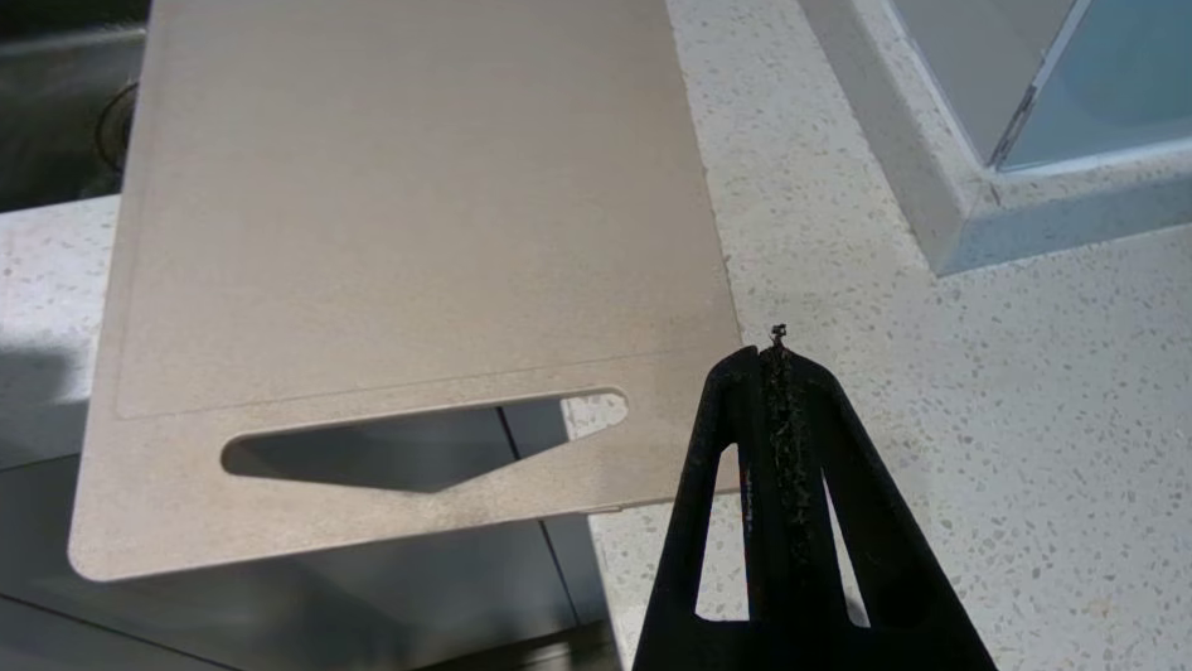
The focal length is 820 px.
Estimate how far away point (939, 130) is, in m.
0.335
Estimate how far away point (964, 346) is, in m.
0.337
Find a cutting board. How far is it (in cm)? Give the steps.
Location: (417, 232)
Opposite edges: (112, 263), (722, 263)
Apparent size = 722 − 112 = 610 px
Real size ≈ 24.5 cm
Distance = focal length × real size / apparent size = 820 × 24.5 / 610 = 32.9 cm
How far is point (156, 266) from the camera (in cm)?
32.1
